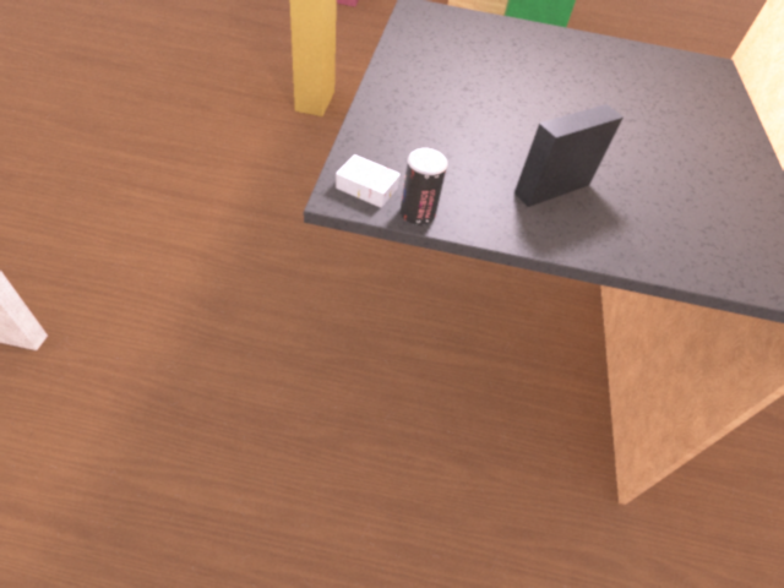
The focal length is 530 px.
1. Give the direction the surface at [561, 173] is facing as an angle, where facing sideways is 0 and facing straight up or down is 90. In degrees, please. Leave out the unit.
0
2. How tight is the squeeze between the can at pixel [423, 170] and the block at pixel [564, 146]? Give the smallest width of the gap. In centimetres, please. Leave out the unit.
17.5
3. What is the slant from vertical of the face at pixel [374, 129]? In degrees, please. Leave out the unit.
90
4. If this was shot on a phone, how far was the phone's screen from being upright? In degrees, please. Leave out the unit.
51
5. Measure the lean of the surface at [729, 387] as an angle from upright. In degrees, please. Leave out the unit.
0
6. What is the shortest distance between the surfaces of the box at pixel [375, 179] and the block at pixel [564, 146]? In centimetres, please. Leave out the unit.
22.8
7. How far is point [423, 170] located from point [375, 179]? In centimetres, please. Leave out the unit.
13.4
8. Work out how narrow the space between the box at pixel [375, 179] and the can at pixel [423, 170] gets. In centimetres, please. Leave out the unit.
3.0
